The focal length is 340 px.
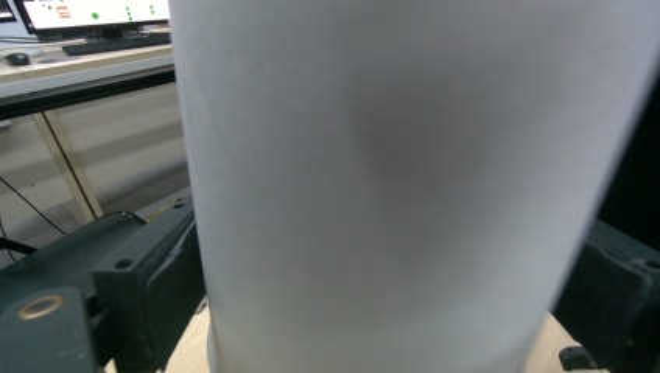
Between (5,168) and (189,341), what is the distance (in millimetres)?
1213

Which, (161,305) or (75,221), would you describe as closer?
(161,305)

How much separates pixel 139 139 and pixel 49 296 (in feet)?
5.249

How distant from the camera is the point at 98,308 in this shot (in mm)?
64

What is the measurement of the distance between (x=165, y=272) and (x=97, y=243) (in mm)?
948

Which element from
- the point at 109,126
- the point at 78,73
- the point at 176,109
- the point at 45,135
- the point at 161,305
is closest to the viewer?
the point at 161,305

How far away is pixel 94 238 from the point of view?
848 mm

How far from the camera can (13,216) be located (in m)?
1.197

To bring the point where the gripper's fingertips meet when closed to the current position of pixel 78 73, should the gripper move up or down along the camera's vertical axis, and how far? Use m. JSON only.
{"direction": "up", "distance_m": 0.361}

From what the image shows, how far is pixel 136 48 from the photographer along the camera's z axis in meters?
1.368

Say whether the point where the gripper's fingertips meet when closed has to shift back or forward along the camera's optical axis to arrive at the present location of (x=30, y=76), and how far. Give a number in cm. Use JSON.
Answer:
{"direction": "forward", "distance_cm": 95.5}

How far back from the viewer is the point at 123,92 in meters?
0.992

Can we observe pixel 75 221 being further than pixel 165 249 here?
Yes

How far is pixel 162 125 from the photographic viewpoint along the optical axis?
4.940 feet

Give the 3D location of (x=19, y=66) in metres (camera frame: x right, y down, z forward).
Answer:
(-1.047, -0.408, 1.132)

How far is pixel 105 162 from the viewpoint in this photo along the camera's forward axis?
4.492 ft

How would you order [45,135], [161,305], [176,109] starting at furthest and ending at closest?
1. [176,109]
2. [45,135]
3. [161,305]

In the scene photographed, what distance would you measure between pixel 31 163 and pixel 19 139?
0.095 metres

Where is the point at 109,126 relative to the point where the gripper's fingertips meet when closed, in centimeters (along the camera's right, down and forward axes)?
(-88.8, -24.7, 122.2)

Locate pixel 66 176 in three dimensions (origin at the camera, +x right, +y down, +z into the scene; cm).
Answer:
(-100.0, -3.9, 126.8)

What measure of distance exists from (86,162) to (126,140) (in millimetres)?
171

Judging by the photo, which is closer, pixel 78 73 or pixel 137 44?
pixel 78 73

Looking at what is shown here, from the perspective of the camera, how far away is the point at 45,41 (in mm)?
1319

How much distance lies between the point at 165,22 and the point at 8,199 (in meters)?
0.992

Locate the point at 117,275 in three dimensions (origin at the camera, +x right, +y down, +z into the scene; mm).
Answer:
(-39, 16, 62)

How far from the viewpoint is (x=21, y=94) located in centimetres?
90.5

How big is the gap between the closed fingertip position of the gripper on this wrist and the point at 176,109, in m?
1.626
